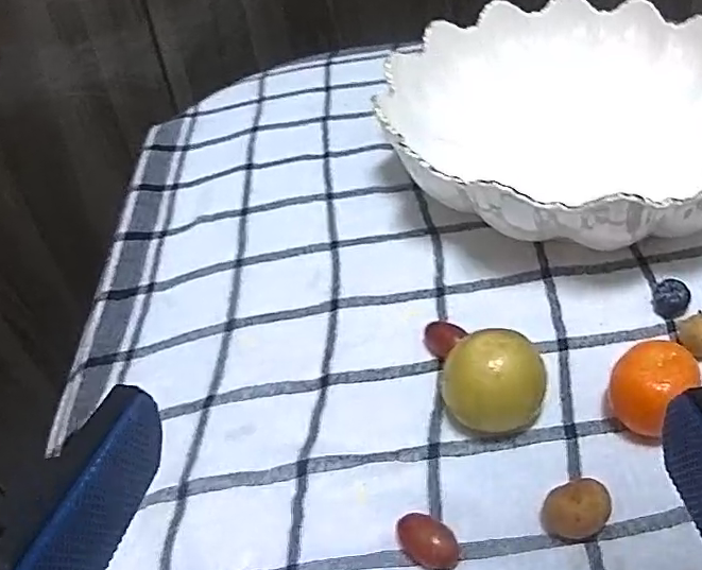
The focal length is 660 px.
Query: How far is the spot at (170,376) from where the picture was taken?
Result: About 0.352 m
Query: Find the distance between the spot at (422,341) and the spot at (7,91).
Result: About 0.423 m
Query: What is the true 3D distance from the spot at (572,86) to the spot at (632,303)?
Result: About 0.227 m
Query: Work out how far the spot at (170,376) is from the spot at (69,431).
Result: About 0.066 m
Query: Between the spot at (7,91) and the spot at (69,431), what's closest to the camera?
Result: The spot at (69,431)
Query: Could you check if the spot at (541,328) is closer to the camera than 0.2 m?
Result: No
